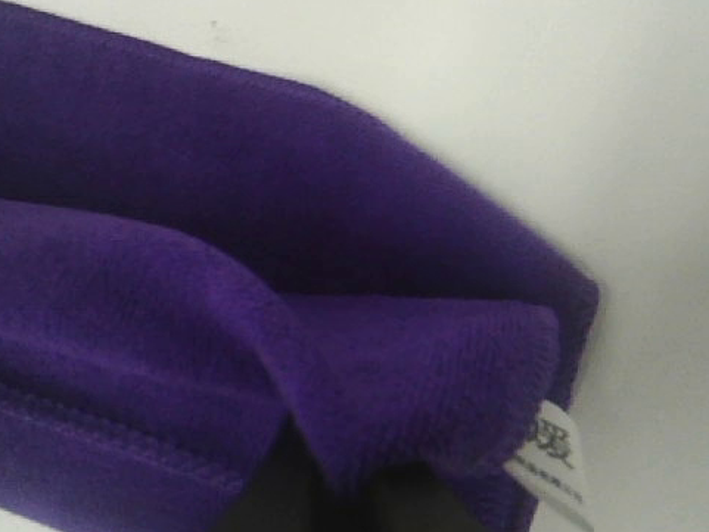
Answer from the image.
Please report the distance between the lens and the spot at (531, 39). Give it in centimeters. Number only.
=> 19.7
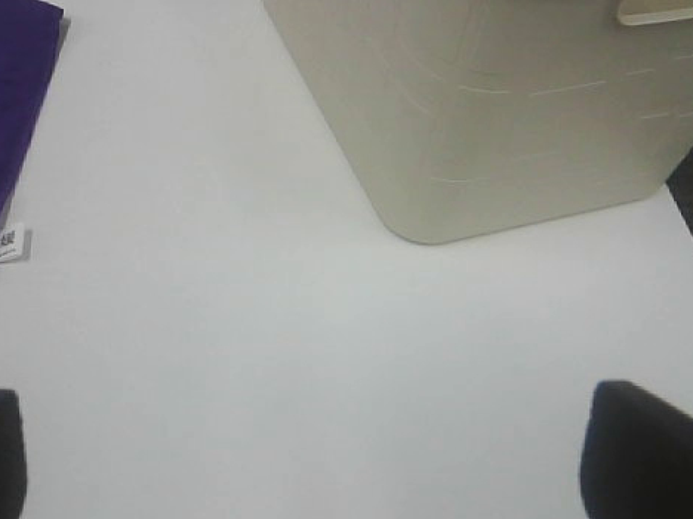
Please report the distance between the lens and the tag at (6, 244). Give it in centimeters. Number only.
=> 42.3
